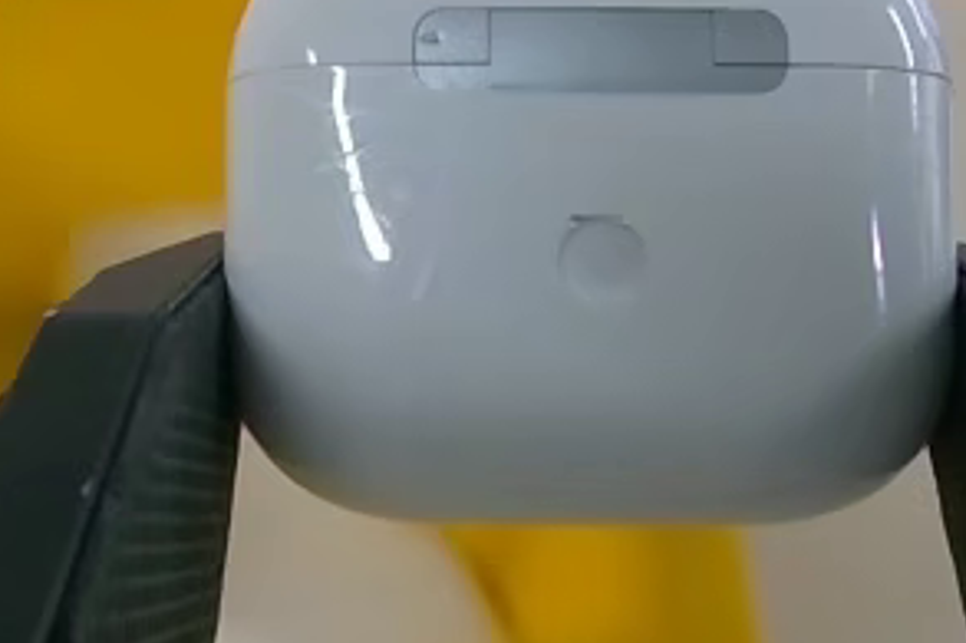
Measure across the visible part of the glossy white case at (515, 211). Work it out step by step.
True size ~ 5.0 cm
Endpoints: (229, 211), (947, 211)
Apparent size = 947 - 229 = 718 px
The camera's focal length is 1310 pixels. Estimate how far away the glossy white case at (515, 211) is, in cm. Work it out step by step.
Distance from the camera = focal length * true size / apparent size = 1310 * 5.0 / 718 = 9.1 cm
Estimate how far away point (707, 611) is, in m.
0.15
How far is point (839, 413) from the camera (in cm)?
8.8
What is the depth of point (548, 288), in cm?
8.8
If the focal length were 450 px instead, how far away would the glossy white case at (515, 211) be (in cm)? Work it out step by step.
Distance from the camera = focal length * true size / apparent size = 450 * 5.0 / 718 = 3.1 cm
